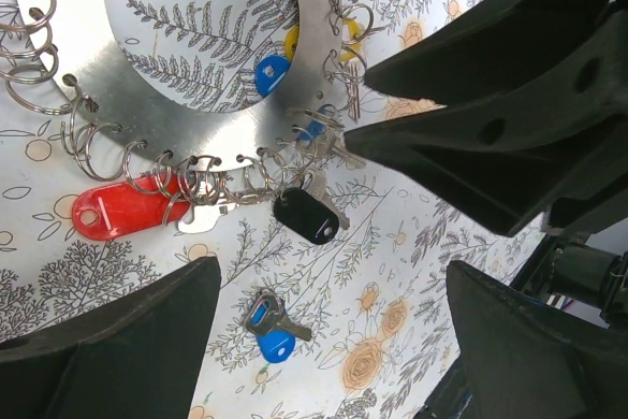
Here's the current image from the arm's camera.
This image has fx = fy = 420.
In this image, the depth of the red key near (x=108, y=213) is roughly 18 centimetres.
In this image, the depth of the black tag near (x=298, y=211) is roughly 24 centimetres.
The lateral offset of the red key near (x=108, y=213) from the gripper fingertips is 9 centimetres to the left.
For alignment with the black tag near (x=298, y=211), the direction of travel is left.
